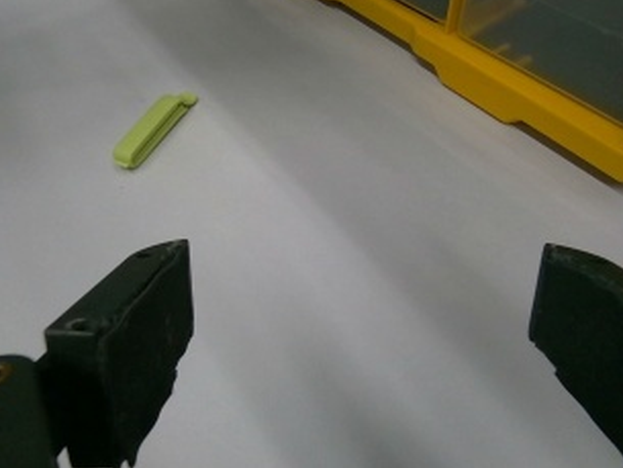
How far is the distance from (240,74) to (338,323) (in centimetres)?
18.8

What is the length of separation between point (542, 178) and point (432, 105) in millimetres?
77

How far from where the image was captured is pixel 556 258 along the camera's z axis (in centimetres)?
8.9

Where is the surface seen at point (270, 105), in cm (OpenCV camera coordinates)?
(-2.5, -7.9, 27.4)

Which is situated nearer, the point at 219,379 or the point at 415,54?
the point at 219,379

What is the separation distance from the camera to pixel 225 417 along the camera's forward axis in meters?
0.17

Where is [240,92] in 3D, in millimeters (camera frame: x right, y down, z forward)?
(-45, -90, 283)

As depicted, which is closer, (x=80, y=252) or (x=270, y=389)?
(x=270, y=389)

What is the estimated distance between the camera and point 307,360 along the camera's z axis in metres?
0.18

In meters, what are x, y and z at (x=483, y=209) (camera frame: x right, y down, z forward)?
(0.084, -0.012, 0.216)

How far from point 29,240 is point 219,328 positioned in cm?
11.8

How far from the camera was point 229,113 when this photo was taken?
27.3cm

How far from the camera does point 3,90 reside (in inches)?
12.08

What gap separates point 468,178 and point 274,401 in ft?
0.47

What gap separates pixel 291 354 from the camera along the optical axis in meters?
0.18

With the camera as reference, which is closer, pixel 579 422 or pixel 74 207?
pixel 579 422

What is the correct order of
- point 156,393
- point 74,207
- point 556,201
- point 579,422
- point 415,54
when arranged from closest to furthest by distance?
point 156,393
point 579,422
point 556,201
point 74,207
point 415,54

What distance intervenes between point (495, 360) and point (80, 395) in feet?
0.51

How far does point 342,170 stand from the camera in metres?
0.24

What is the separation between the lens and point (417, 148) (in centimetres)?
24.3

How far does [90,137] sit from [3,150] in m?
0.06

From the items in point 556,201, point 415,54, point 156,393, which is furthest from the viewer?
point 415,54

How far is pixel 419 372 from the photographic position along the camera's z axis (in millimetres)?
174
